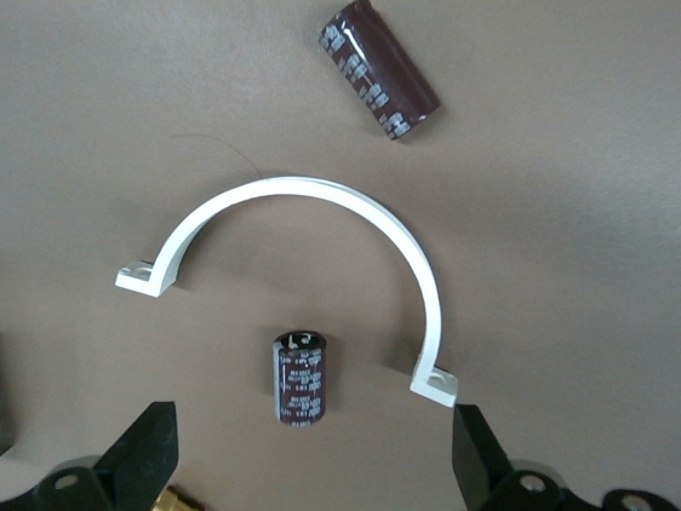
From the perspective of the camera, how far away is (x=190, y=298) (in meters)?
0.283

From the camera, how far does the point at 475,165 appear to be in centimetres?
24.7

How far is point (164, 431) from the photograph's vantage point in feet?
0.467

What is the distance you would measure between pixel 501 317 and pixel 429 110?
0.125m

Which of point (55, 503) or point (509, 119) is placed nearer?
point (55, 503)

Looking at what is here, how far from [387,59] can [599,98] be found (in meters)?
0.111

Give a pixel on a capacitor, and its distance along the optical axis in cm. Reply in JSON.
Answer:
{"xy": [298, 374], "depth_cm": 25.8}

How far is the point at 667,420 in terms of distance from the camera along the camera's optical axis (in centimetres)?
27.6

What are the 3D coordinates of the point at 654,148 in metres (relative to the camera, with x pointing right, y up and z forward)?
(0.161, 0.055, 0.237)

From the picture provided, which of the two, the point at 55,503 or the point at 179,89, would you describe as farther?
the point at 179,89

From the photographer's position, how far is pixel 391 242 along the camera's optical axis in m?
0.262

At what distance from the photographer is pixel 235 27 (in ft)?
0.787

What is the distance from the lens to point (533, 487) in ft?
0.336

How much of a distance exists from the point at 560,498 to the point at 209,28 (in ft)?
0.816

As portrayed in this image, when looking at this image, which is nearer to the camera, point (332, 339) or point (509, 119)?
point (509, 119)

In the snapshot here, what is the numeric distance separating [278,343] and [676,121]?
23.8cm

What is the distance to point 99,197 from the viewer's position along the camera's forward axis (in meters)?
0.271

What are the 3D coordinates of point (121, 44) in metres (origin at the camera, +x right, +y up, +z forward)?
(-0.116, 0.112, 0.247)
